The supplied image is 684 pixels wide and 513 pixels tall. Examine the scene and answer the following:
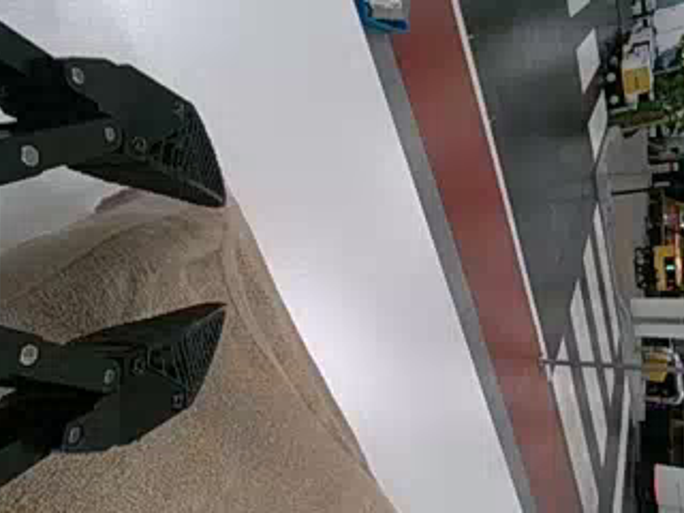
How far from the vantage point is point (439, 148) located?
228.6 centimetres

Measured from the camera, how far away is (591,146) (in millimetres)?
5813

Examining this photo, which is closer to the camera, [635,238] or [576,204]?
[576,204]

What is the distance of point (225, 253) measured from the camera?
27.5cm

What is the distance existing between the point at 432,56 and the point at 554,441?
3.075m

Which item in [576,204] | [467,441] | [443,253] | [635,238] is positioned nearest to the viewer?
[467,441]

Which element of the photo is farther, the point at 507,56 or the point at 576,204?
the point at 576,204

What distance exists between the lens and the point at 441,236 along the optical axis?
7.331 ft

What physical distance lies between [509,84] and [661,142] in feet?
21.839

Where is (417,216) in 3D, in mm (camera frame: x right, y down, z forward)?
(73, -38, 439)

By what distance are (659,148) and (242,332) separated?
989.7 cm

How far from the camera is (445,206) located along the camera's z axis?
229.8 centimetres

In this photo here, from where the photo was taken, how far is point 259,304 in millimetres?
286

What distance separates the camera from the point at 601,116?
678.5 cm

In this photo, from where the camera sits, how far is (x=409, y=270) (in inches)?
16.64

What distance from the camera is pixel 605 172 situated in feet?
19.625

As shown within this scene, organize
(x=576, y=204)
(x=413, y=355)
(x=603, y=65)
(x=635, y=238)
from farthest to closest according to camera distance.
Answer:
1. (x=635, y=238)
2. (x=603, y=65)
3. (x=576, y=204)
4. (x=413, y=355)

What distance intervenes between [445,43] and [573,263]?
10.041 feet

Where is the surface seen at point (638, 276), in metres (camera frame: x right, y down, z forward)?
(5.491, 0.378, 8.081)

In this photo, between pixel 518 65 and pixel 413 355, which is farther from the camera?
pixel 518 65

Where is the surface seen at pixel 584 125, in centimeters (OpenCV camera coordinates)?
(310.7, -168.8, 563.7)

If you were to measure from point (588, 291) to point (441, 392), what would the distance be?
5.292m

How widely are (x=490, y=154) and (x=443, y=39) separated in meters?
0.780
